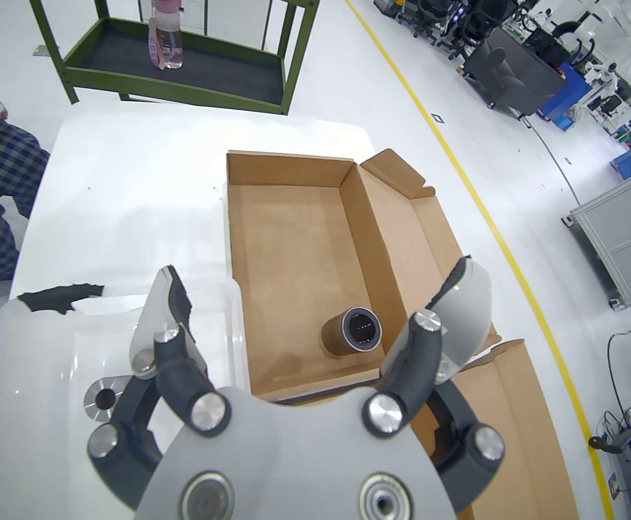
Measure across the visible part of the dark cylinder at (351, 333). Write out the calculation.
True size ≈ 4.9 cm
Edges: (348, 309), (354, 353)
Size in the image = sqrt((354 - 348)^2 + (353 - 309)^2) = 44 px
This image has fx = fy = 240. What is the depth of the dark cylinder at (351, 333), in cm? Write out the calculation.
Depth = focal length * true size / size in the image = 240 * 4.9 / 44 = 26.7 cm
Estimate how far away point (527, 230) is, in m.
1.67
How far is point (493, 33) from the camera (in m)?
2.27
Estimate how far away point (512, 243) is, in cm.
155.0
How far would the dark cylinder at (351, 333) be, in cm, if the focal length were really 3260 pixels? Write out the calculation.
Depth = focal length * true size / size in the image = 3260 * 4.9 / 44 = 363.0 cm
